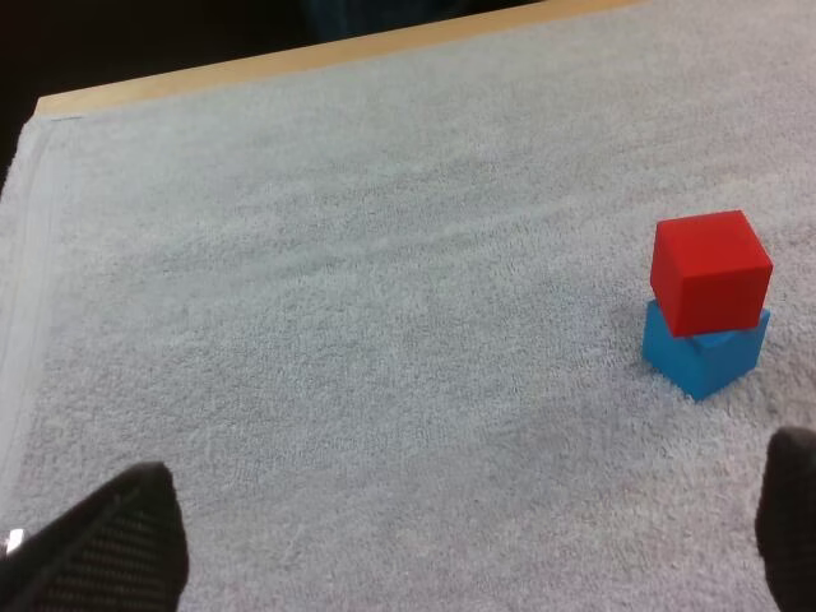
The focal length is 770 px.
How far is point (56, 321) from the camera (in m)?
0.467
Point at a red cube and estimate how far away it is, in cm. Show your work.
Position in the image: (712, 267)
Endpoints: (650, 280), (772, 265)
Size in the image = √((772 − 650)² + (280 − 265)²) = 123 px
Real size ≈ 5.5 cm
Depth = focal length × real size / size in the image = 770 × 5.5 / 123 = 34.4 cm
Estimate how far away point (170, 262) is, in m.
0.492
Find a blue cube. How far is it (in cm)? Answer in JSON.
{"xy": [701, 364], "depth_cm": 34.9}
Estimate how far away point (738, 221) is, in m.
0.347
